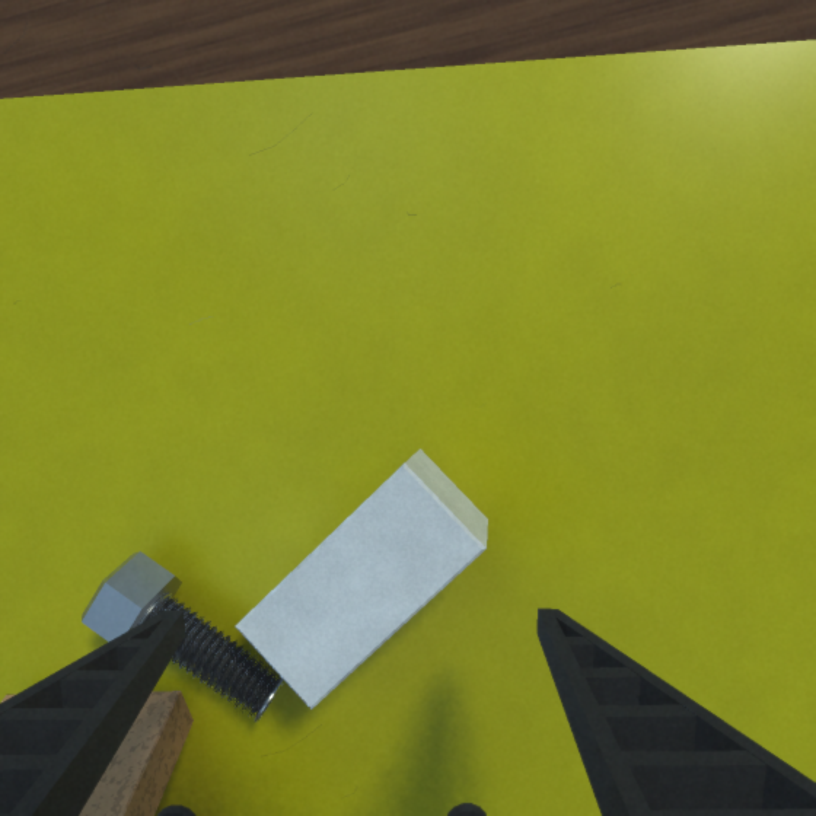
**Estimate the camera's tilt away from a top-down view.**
8 degrees

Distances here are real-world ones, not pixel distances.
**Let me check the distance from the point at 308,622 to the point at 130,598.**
0.058 m

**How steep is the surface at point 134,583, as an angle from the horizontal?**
60 degrees

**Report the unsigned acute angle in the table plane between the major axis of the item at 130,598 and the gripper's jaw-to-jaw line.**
33 degrees

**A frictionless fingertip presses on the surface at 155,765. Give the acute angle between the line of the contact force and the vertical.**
90 degrees

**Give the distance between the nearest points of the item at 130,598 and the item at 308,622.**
0.013 m

